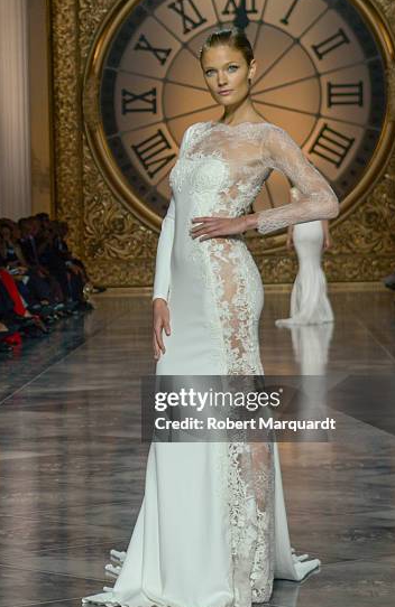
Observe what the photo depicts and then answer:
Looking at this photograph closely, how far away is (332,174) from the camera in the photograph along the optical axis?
746 inches

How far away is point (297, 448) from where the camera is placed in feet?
21.3

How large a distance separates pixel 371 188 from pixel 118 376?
402 inches

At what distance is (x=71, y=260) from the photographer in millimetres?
16547

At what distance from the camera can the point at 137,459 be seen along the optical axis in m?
6.20

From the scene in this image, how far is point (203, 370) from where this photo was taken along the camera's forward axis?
3.97m

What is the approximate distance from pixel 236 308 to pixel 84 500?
157 cm

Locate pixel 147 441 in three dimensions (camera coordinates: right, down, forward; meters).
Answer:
(-0.23, 0.63, 6.71)

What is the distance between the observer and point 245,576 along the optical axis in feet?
12.6

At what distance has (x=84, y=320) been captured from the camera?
14613 millimetres

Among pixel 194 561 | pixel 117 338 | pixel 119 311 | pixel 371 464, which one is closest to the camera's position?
pixel 194 561

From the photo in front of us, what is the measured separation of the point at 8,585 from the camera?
160 inches

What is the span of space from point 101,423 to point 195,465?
11.3 feet

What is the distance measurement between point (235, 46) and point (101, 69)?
15.3 m

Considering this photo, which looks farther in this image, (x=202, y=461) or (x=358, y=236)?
(x=358, y=236)

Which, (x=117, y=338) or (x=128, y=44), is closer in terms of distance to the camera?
(x=117, y=338)

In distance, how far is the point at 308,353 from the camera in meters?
10.7

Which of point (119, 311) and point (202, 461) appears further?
point (119, 311)

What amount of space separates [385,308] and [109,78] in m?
5.58

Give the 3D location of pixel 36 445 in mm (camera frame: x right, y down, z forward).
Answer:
(-719, 634, 6642)

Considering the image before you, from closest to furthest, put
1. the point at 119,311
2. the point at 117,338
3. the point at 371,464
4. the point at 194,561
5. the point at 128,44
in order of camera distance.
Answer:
the point at 194,561 → the point at 371,464 → the point at 117,338 → the point at 119,311 → the point at 128,44

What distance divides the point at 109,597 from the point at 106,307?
42.4 ft

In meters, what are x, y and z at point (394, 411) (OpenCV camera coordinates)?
(1.00, 0.55, 7.57)
